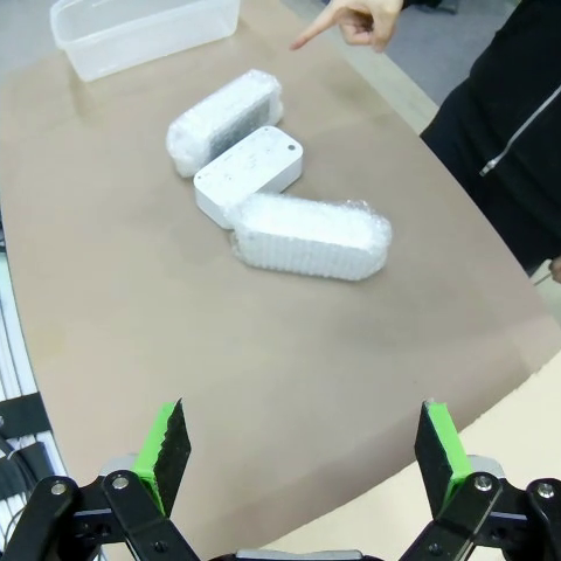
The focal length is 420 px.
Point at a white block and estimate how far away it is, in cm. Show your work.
Position in the image: (264, 163)
Endpoints: (201, 208), (297, 141)
Span in pixels = sqrt((297 - 201)^2 + (208 - 141)^2) = 117 px
Real span ≈ 14.4 cm
Depth = focal length * real span / span in pixels = 420 * 14.4 / 117 = 51.7 cm
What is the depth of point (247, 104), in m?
0.49
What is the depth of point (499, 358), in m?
0.45
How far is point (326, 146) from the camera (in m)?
0.56
